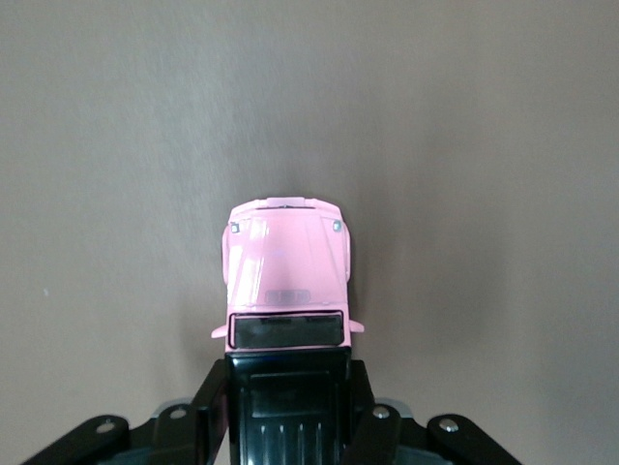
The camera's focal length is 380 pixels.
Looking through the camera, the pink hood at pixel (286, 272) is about 138 mm away.
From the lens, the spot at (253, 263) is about 138 mm away.
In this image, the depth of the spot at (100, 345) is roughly 169 mm.
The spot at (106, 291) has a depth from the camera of 167 mm.
